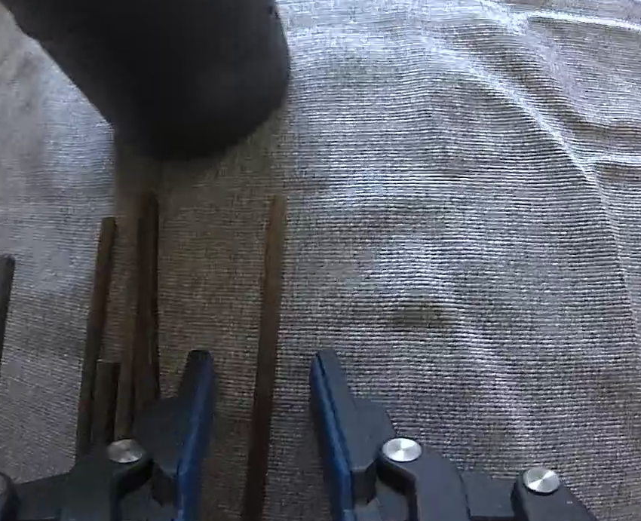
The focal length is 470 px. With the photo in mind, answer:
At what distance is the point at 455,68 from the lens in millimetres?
155

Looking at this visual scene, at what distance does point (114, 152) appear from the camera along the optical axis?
0.540 feet

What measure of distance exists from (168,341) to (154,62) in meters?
0.085

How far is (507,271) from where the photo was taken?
0.133 metres

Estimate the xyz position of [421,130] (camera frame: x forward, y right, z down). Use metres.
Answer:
(0.151, 0.035, -0.043)

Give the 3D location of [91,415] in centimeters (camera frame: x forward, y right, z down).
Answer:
(13.3, -7.4, 5.2)

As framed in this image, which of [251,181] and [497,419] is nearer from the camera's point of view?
[497,419]

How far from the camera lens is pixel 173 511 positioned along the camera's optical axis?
6.5 cm

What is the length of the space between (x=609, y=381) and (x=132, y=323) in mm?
153

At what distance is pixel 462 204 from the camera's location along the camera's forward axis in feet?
0.466

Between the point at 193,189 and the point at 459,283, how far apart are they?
9.3 cm

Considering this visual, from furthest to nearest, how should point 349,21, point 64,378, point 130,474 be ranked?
point 349,21
point 64,378
point 130,474

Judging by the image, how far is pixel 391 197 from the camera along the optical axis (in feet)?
0.473

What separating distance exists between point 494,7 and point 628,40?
0.210 feet

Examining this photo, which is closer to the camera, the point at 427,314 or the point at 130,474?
the point at 130,474

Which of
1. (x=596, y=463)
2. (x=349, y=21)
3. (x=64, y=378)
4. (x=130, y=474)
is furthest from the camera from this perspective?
(x=349, y=21)

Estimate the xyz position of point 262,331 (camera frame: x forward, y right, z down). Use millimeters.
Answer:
(138, -17, 21)

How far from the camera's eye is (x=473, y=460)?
0.391ft

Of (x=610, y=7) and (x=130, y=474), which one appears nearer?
(x=130, y=474)

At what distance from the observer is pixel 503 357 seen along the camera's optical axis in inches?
4.98

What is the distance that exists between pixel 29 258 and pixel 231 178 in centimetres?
8.8

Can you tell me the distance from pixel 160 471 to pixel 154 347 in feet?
0.240

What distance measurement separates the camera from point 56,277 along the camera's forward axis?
0.152 m
